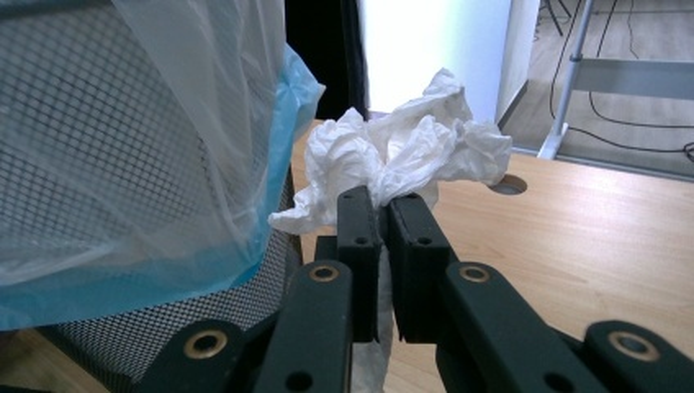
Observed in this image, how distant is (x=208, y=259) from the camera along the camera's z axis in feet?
0.61

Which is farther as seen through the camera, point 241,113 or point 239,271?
point 239,271

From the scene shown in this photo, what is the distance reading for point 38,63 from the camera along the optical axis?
0.11 meters

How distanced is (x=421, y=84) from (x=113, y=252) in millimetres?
1866

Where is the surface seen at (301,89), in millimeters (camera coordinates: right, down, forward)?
(-25, -60, 201)

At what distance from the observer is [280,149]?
188mm

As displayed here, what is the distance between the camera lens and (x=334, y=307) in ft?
0.19

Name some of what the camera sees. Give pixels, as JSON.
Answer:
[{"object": "crumpled white tissue", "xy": [401, 156]}]

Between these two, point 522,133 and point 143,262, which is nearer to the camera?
point 143,262

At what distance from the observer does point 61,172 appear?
0.436 ft

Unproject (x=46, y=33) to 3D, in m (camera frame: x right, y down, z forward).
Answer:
(-0.094, -0.051, 0.110)

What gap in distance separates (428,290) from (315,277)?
2.4 cm

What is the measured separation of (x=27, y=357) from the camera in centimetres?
31.8

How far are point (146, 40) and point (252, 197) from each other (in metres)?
0.09

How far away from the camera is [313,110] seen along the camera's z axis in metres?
0.21

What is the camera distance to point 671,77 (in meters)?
1.43

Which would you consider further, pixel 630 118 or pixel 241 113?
pixel 630 118

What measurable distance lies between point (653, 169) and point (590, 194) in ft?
4.96
